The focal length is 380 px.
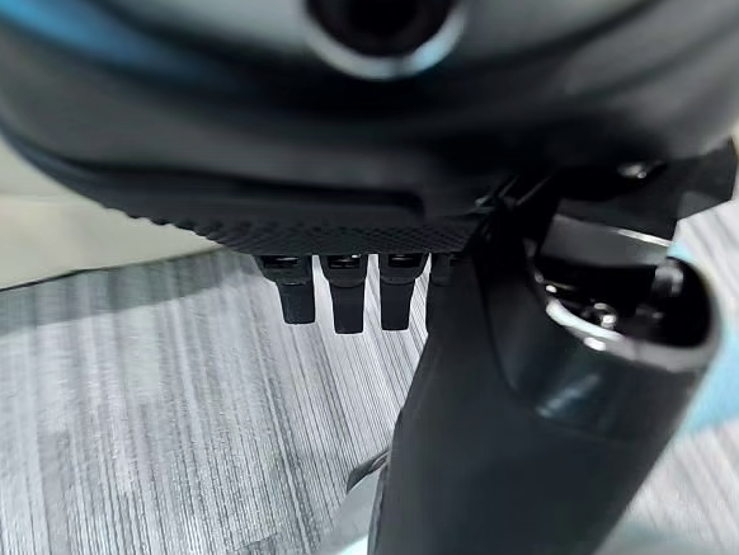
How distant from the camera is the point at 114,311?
63.4 cm

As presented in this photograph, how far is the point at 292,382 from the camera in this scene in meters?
0.600

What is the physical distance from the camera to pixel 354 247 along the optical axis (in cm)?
8.7

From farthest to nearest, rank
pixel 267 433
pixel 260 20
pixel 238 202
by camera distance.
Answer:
pixel 267 433 → pixel 238 202 → pixel 260 20

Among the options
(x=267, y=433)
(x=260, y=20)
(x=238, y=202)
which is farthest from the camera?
(x=267, y=433)

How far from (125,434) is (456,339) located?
65.8 centimetres

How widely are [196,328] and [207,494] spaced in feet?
0.809

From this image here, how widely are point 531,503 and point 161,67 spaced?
0.268ft

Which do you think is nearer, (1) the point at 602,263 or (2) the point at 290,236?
(1) the point at 602,263

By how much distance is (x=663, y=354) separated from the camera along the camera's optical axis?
5.0cm

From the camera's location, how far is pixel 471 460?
0.065 metres

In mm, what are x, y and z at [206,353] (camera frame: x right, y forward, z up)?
(-258, 614, -121)

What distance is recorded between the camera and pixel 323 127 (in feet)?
0.184

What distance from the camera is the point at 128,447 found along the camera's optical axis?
1.828 ft

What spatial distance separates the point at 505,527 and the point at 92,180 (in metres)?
0.089

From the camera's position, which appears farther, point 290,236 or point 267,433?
point 267,433

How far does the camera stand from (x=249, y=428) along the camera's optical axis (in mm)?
572

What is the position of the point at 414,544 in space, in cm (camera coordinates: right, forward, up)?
(1.0, 8.3, -5.9)

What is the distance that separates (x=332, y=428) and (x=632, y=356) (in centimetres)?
57.6

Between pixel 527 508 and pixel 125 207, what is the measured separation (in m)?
0.084

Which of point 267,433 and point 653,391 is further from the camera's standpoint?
point 267,433

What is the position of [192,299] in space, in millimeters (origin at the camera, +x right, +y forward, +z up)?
(-294, 648, -36)

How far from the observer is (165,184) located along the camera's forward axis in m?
0.064
